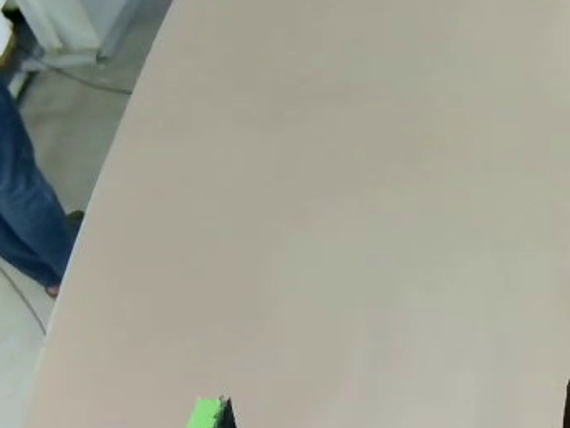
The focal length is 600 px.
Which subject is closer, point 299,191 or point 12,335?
point 299,191

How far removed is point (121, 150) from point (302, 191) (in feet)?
0.722

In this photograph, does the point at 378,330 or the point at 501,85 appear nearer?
the point at 378,330

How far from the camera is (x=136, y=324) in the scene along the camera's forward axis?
20.87 inches

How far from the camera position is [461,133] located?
22.79 inches

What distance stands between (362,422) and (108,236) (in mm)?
312

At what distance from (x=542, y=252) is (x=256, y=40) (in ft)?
1.380

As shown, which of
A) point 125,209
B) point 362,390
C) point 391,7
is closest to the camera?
point 362,390

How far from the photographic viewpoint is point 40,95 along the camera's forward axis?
2168 mm

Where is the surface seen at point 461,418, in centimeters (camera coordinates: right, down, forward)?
(13.4, 15.8, 43.0)

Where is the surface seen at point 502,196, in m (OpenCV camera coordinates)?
(0.201, -0.017, 0.530)

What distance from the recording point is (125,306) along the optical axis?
542 mm

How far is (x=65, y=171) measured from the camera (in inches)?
75.10

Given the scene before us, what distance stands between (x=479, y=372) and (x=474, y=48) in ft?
1.227

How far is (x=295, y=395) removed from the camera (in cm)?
46.6

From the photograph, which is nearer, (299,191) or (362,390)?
(362,390)

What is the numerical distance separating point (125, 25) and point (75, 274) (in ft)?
6.429

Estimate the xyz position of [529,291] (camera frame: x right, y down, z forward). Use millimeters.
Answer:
(206, 65, 475)

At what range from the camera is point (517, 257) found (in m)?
0.494

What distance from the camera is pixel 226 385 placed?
48.1 cm

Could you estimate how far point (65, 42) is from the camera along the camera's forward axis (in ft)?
7.255

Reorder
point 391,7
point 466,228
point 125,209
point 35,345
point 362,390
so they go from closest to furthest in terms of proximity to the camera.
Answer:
point 362,390 → point 466,228 → point 125,209 → point 391,7 → point 35,345

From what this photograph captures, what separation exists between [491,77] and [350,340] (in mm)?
332
